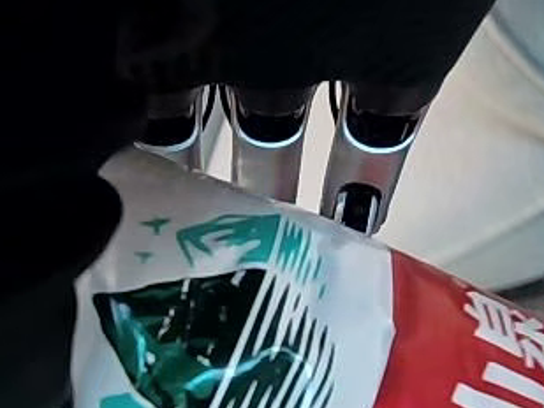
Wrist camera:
### Work out how far the spot at pixel (183, 343) is from the camera's viewpoint. In metres, please.
About 0.083 m.

### What's the z-distance of the spot at pixel (388, 43) from the camera in metres?
0.072 m.

### Compared with the spot at pixel (393, 6), is the spot at pixel (463, 361) farther from the camera? True or false?
True.

### Estimate depth: the spot at pixel (189, 301). In metres, please.
0.085 m, roughly.

### What is the depth value of the spot at pixel (154, 333) in metres?
Somewhere near 0.083 m.

### Find the depth of the spot at pixel (319, 261). In metres, please.
It's about 0.094 m away.

### Distance from the spot at pixel (463, 361) to the spot at pixel (319, 261) in metres?
About 0.031 m apart.

